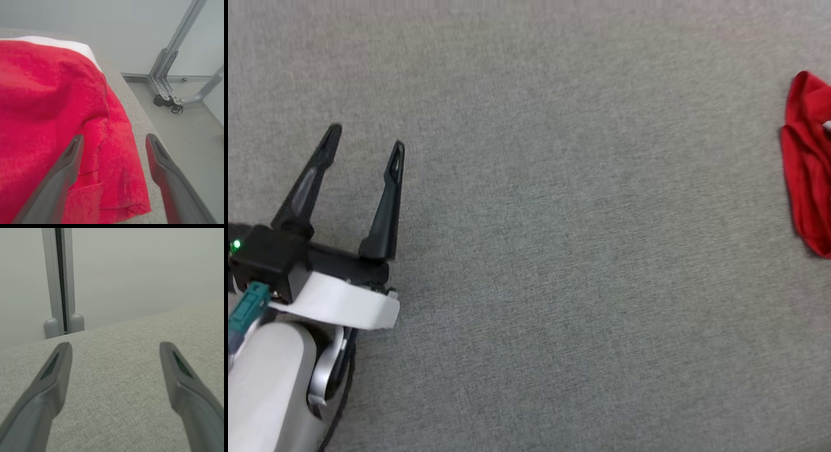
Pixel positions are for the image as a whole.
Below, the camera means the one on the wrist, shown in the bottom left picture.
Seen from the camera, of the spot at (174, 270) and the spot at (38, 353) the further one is the spot at (174, 270).
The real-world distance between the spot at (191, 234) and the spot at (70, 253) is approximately 15.6 inches.
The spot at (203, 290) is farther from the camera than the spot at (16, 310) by 11.0 inches.
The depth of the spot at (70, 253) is 21.6 inches.
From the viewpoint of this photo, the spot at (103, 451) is 5.9 inches away.
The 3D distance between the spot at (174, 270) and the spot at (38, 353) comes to 23.6 inches.
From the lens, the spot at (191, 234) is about 26.7 inches away.
